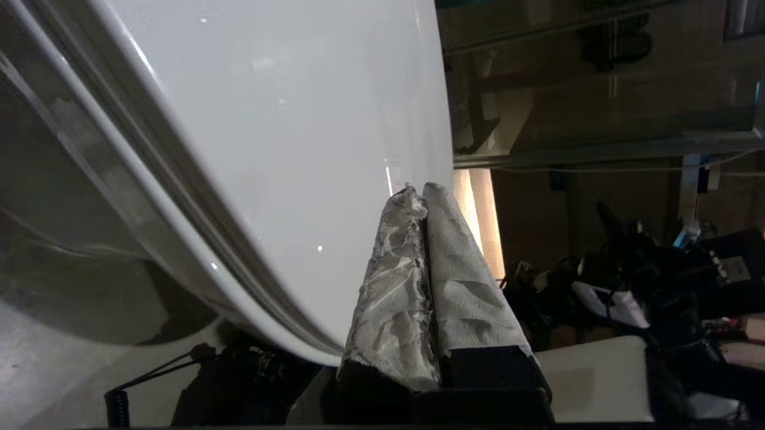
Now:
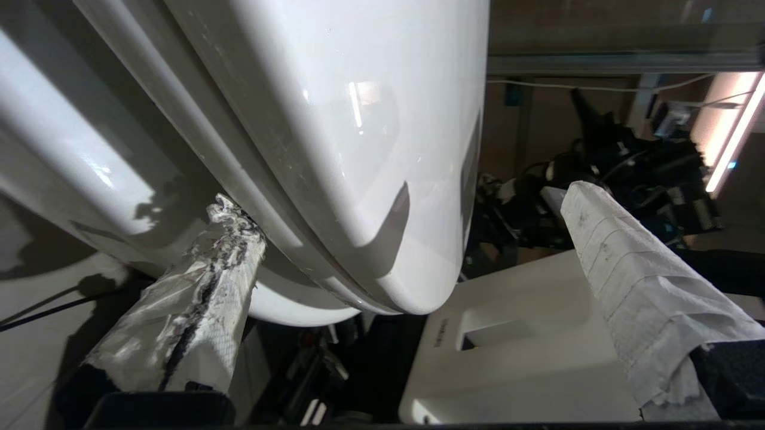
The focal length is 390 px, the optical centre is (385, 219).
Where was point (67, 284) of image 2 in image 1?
[184, 350]
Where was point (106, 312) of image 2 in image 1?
[207, 373]
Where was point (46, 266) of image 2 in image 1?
[173, 336]
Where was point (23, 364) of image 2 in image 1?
[153, 407]
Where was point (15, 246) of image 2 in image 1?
[158, 321]
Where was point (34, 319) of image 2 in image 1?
[163, 374]
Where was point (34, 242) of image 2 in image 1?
[170, 320]
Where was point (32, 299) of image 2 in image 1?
[163, 360]
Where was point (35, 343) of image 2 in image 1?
[162, 393]
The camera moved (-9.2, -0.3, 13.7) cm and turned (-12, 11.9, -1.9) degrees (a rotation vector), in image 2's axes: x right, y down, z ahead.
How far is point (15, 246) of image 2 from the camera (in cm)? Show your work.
In image 1: (158, 321)
Lens distortion: small
Without the rotation = (158, 321) rotated by (12, -11.9, 1.9) degrees = (41, 236)
Shift in x = 41 - 15 = 26 px
Pixels from centre = 41 - 385 = -344 px
Depth = (focal length * move right - pixels from centre * move ahead) / shift = (390 * (-9.2) - (-344) * 13.7) / 26 = (-3588 - (-4712.8)) / 26 = 1124.8 / 26 = 43.3 cm
